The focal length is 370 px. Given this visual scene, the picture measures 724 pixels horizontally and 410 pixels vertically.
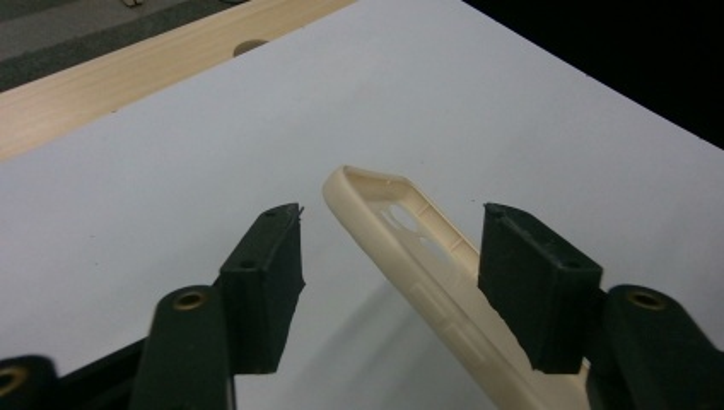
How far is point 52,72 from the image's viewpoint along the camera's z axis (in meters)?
1.207

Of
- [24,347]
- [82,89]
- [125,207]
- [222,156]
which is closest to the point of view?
[24,347]

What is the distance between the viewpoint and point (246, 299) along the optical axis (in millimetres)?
70

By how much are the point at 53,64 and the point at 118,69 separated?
1.231 metres

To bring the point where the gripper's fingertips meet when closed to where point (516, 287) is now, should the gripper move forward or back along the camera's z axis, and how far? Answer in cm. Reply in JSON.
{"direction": "back", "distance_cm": 2.6}

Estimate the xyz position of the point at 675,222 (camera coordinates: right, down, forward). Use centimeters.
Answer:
(26.9, 1.5, 31.5)

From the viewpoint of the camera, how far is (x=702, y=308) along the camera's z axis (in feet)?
0.903

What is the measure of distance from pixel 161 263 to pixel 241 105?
15.1 cm

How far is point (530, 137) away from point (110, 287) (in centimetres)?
35.0

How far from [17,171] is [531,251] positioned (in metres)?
0.328

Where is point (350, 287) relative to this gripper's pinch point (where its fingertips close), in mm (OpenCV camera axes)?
(-17, 47, 130)

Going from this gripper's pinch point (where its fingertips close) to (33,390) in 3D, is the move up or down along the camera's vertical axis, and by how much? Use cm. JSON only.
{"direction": "down", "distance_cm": 1.9}

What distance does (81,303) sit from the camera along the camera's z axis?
8.44 inches

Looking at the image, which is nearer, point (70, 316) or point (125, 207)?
point (70, 316)

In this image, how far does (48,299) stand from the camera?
21.3cm

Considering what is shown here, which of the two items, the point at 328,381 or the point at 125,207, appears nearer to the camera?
the point at 328,381

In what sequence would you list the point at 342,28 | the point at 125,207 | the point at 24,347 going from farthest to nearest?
the point at 342,28 > the point at 125,207 > the point at 24,347

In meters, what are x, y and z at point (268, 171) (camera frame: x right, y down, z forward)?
(-0.071, -0.026, 0.285)

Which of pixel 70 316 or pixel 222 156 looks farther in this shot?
pixel 222 156

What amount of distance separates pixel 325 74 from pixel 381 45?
0.259ft

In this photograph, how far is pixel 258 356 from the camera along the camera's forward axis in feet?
0.238

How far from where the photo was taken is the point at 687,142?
0.364 m

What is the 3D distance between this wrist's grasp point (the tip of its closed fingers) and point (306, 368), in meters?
0.137

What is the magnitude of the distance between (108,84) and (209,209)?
186mm

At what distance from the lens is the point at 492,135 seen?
0.338 m

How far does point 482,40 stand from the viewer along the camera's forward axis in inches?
16.42

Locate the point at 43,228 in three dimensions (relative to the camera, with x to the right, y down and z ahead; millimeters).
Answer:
(-204, 14, 235)
